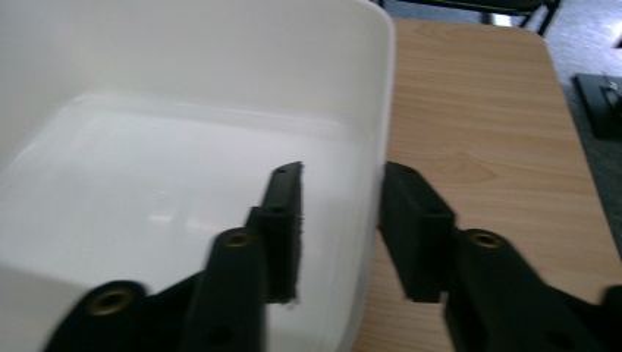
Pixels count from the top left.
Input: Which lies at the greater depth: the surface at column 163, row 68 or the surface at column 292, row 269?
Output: the surface at column 163, row 68
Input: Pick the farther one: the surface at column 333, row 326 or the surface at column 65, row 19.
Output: the surface at column 65, row 19
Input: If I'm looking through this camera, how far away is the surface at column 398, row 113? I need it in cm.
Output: approximately 25.3 centimeters
